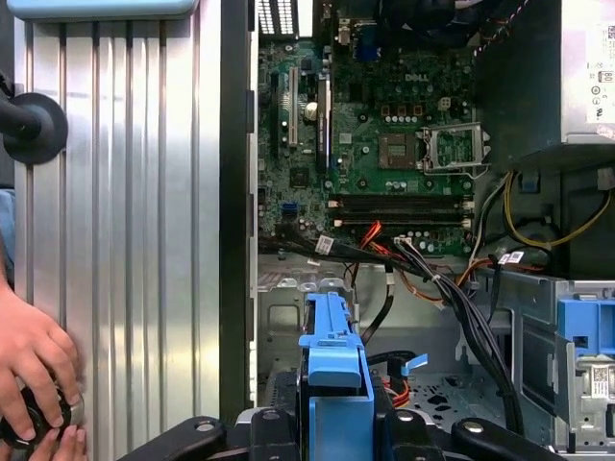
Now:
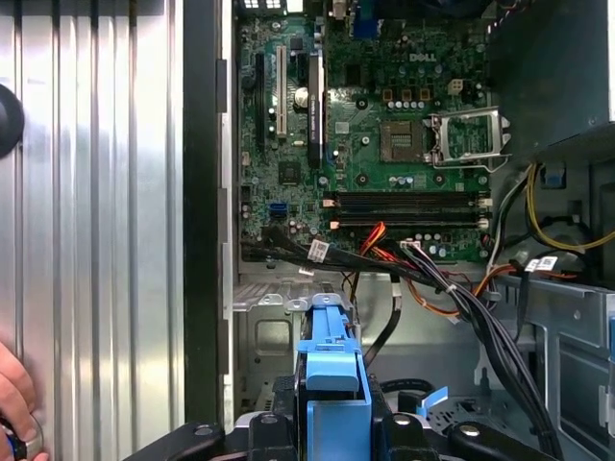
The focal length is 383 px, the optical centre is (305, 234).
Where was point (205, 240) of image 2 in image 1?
[236, 235]
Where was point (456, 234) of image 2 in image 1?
[443, 232]
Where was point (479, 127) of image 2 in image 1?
[465, 139]
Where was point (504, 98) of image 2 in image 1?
[488, 114]
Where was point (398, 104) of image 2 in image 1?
[394, 118]
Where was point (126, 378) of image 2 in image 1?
[155, 354]
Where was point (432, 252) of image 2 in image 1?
[422, 247]
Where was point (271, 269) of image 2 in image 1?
[282, 260]
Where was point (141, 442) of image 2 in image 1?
[167, 408]
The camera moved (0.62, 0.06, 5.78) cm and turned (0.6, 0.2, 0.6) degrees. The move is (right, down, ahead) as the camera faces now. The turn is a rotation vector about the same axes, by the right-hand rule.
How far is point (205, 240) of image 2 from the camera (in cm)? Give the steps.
In image 1: (236, 235)
Lens distortion: small
Without the rotation = (236, 235) rotated by (-0.6, -0.2, -0.6) degrees = (235, 240)
Disparity in x = 235 − 205 = 30 px
Pixels from centre = 235 − 305 = -70 px
Depth = (focal length × move right − pixels from centre × move ahead) / disparity = (383 × 0.62 − (-70) × 5.78) / 30 = (237.46 − (-404.6)) / 30 = 642.06 / 30 = 21.4 cm
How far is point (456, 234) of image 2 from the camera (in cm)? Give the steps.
In image 1: (443, 232)
Lens distortion: small
Without the rotation = (443, 232) rotated by (-0.6, -0.2, -0.6) degrees = (441, 235)
Disparity in x = 441 − 456 = -15 px
Pixels from centre = 441 − 305 = 136 px
Depth = (focal length × move right − pixels from centre × move ahead) / disparity = (383 × 0.62 − 136 × 5.78) / (-15) = (237.46 − 786.08) / (-15) = -548.62 / (-15) = 36.6 cm
